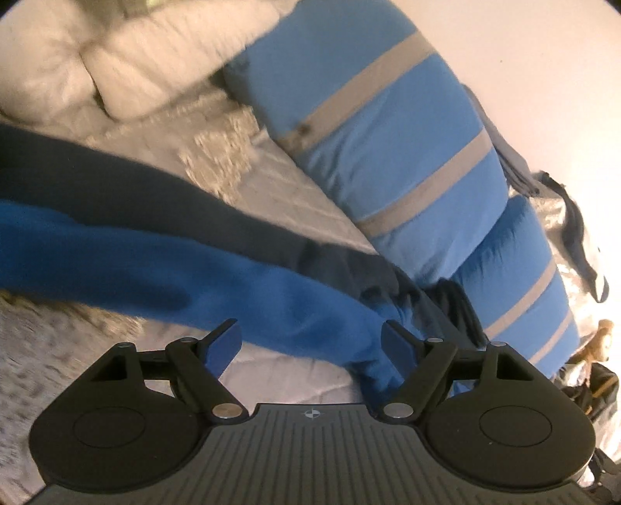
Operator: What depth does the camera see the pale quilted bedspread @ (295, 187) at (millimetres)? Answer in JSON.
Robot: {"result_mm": 434}
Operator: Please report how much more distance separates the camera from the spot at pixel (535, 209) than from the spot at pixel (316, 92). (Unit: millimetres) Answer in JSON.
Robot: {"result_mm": 142}
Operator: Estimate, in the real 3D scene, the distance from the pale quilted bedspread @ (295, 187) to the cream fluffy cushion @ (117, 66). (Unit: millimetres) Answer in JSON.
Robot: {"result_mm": 310}
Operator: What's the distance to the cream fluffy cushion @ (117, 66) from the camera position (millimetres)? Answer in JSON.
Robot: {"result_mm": 190}
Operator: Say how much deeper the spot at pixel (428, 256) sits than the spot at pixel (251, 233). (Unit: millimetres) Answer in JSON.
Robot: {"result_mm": 214}
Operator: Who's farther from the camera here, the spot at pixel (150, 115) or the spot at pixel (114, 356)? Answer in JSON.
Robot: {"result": "spot at pixel (150, 115)"}
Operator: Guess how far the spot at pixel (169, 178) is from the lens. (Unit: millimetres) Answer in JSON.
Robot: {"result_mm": 238}
